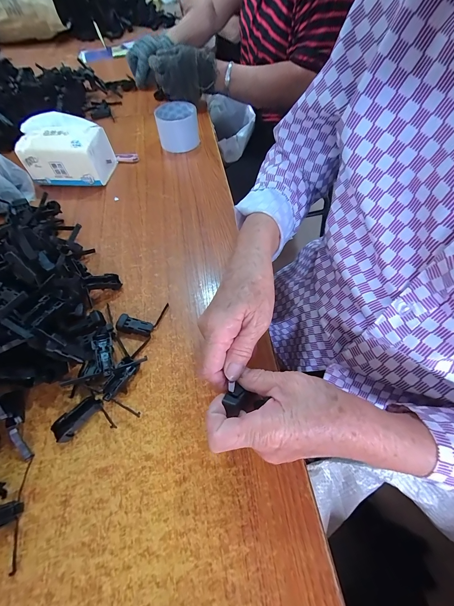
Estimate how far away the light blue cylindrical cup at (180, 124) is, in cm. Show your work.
Edge pixels: (176, 101), (176, 153)
True size ≈ 11.2 cm
Size in the image = 153 - 101 = 52 px
Focal length ≈ 260 px
Distance from the camera = focal length · true size / size in the image = 260 · 11.2 / 52 = 56.0 cm
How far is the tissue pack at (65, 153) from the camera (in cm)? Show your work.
Edge pixels: (14, 150), (113, 150)
True size ≈ 18.5 cm
Size in the image = 113 - 14 = 99 px
Distance from the camera = focal length · true size / size in the image = 260 · 18.5 / 99 = 48.6 cm
